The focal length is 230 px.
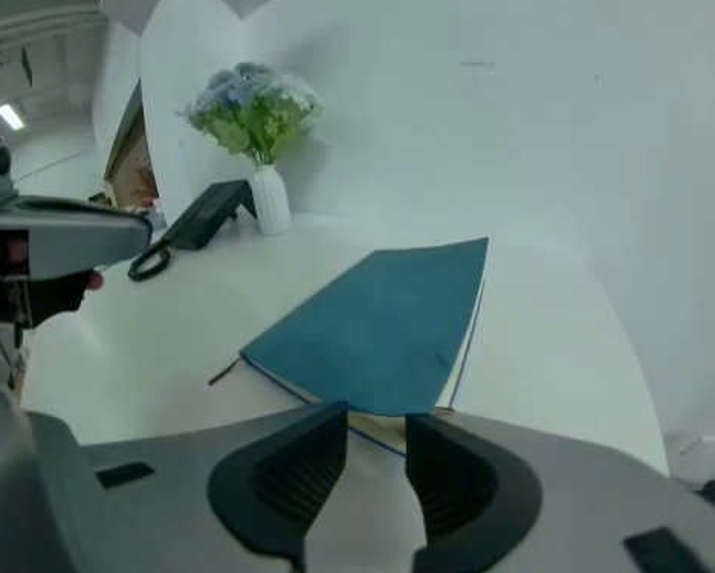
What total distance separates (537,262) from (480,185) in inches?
5.88

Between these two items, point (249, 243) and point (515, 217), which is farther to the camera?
point (249, 243)

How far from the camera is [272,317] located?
0.220 metres

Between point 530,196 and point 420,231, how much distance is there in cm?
19.6

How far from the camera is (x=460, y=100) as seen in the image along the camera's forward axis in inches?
10.90

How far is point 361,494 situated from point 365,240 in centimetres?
33.2

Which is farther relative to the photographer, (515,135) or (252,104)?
(252,104)

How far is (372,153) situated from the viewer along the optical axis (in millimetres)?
398

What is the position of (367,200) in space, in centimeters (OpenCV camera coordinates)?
(1.9, -17.4, 45.2)

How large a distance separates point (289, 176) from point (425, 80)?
0.370 meters

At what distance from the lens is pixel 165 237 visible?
392 millimetres

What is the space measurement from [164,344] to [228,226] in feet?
1.228

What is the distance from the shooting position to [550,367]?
150 millimetres

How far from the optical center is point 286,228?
42.7 centimetres

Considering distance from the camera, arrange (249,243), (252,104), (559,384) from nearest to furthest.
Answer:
(559,384) → (252,104) → (249,243)

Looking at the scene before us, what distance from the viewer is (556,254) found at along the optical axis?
297 mm

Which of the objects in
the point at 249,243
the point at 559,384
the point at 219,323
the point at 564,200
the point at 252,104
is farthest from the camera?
the point at 249,243

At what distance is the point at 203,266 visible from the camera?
1.065 ft

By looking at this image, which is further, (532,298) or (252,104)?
(252,104)

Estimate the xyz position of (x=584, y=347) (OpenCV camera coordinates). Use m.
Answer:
(0.215, 0.058, 0.157)

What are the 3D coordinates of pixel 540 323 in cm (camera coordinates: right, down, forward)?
(18.4, 3.7, 19.1)

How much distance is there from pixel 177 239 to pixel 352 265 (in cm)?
35.2

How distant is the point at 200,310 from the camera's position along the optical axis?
233 mm
